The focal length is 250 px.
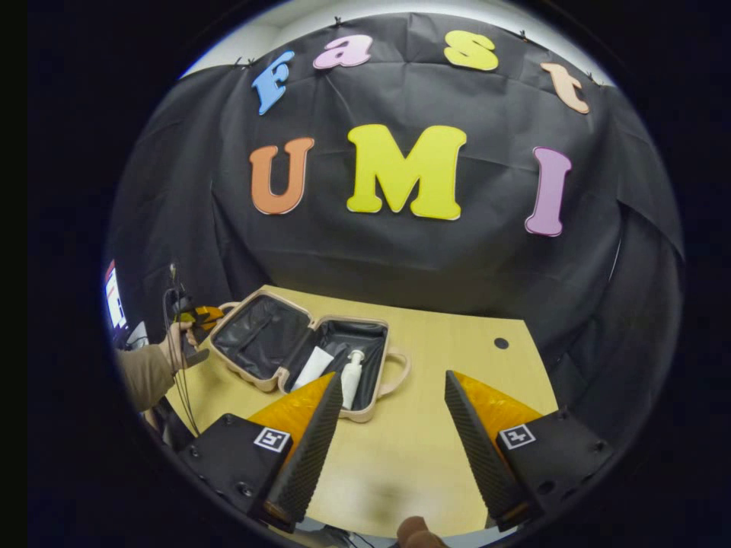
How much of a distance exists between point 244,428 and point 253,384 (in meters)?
0.61

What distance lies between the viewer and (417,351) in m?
0.71

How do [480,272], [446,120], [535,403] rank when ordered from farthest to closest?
[480,272] → [446,120] → [535,403]

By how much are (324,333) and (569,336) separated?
39.31 inches

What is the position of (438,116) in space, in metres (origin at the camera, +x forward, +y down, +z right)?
(0.595, -0.553, 0.201)

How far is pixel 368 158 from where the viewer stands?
2.377ft

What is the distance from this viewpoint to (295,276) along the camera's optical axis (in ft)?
3.32

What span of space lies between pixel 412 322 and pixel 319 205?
0.57 meters

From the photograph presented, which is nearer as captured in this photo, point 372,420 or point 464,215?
point 372,420

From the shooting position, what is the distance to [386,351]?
2.173ft

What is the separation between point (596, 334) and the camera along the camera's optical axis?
713 millimetres

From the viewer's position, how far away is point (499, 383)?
556mm

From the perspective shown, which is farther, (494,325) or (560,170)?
(494,325)

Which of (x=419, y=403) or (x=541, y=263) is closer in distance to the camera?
(x=419, y=403)

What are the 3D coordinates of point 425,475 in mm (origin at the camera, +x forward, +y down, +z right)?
(331, 456, 109)

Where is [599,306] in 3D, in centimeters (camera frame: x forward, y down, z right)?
(69.7, 12.3, 97.9)

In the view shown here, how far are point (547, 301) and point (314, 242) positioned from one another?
2.988 feet

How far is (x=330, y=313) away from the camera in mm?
906

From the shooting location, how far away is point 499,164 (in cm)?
60.3

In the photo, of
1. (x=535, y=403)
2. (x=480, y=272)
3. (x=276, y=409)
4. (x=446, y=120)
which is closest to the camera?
(x=276, y=409)

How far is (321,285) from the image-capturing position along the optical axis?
3.245ft

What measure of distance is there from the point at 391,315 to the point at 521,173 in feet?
2.31

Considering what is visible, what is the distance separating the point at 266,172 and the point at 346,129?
38.3cm
